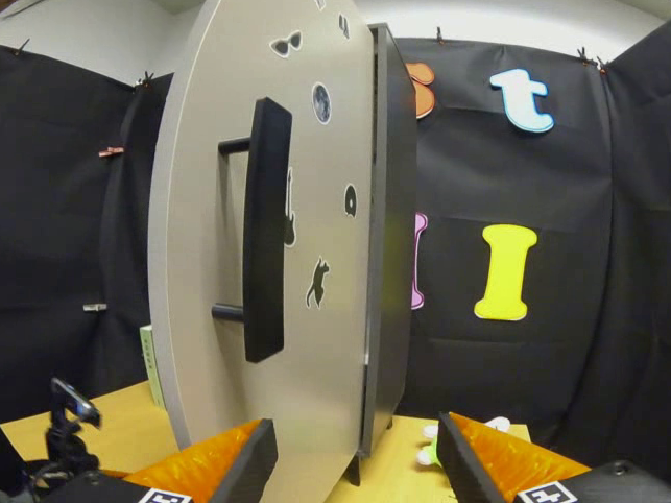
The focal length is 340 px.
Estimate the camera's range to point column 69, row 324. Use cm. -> 91.1 cm.
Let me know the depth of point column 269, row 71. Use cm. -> That's 19.2 cm.
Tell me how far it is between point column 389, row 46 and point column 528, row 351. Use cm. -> I'd say 91.9 cm.
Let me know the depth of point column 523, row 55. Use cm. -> Depth: 76.6 cm.
